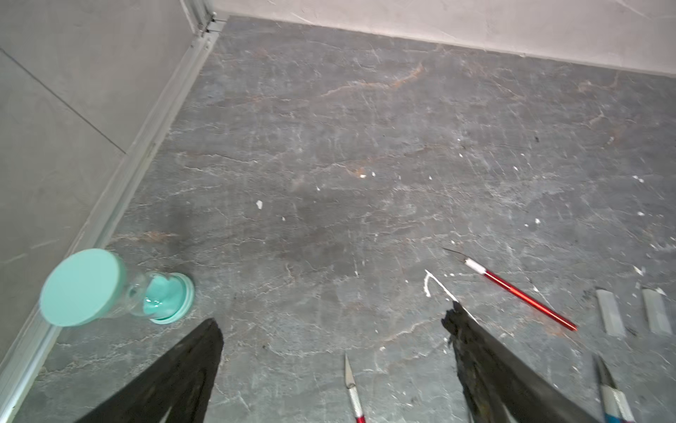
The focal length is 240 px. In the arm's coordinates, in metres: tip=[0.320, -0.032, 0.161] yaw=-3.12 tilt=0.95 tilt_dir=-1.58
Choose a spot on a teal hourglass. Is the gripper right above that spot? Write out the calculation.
Teal hourglass: at (117, 289)
Spot straight below the gripper: (332, 336)
Gap right in the image ≈ -0.140 m
Gap up in the image ≈ 0.026 m
Image right, in the arm's axes = (cos(yaw), sin(yaw)) = (cos(-3.12), sin(-3.12)) = (-1.000, -0.022)
Image up, in the arm's axes = (-sin(yaw), cos(yaw)) = (0.022, -1.000)
Move = gap right × image right + gap up × image up = -0.140 × (-1.000, -0.022) + 0.026 × (0.022, -1.000) = (0.141, -0.023) m
Goal = tip + move = (0.320, -0.032) + (0.141, -0.023) = (0.461, -0.055) m
Length of the move = √(0.141² + (-0.023)²) = 0.143 m
Lined up (within 0.02 m)? 0.143 ≥ 0.02, so no
